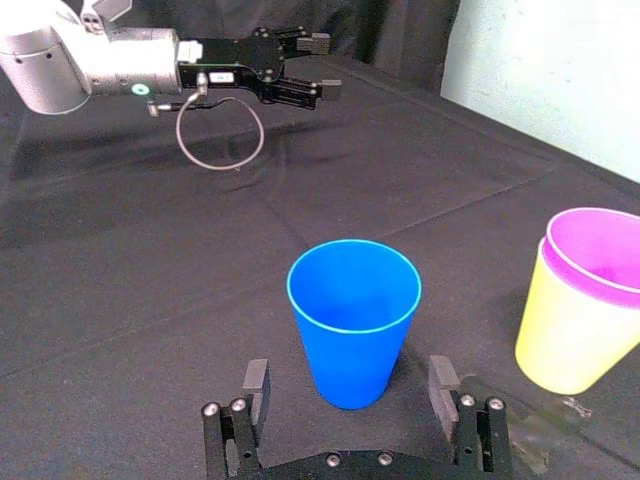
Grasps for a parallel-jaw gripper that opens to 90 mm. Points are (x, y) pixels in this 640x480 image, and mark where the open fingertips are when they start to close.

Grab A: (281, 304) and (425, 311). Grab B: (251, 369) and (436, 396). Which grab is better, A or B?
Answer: A

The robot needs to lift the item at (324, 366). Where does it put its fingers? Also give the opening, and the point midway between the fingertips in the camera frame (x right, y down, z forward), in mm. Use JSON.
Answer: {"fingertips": [[271, 318], [434, 325]], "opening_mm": 85, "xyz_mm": [15, 40, 206]}

